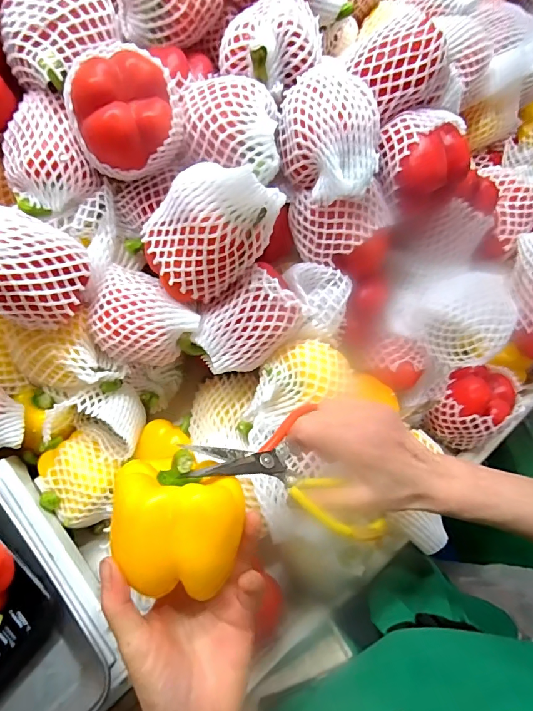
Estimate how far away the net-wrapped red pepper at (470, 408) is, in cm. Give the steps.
Edges: (499, 368), (448, 448)
Actual span ≈ 10.9 cm
Span in the image = √((499 - 448)² + (448 - 368)²) = 95 px
Focal length ≈ 410 px
Distance = focal length × actual span / span in the image = 410 × 10.9 / 95 = 47.0 cm
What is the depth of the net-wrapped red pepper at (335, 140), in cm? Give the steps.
Edges: (327, 58), (327, 205)
Actual span ≈ 13.4 cm
Span in the image = 205 - 58 = 147 px
Distance = focal length × actual span / span in the image = 410 × 13.4 / 147 = 37.4 cm
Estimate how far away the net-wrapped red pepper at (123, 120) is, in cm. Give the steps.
Edges: (123, 43), (123, 181)
Actual span ≈ 11.8 cm
Span in the image = 181 - 43 = 138 px
Distance = focal length × actual span / span in the image = 410 × 11.8 / 138 = 35.1 cm
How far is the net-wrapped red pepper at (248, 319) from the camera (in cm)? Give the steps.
Edges: (206, 365), (289, 289)
Actual span ≈ 10.8 cm
Span in the image = √((289 - 206)² + (365 - 289)²) = 113 px
Distance = focal length × actual span / span in the image = 410 × 10.8 / 113 = 39.2 cm
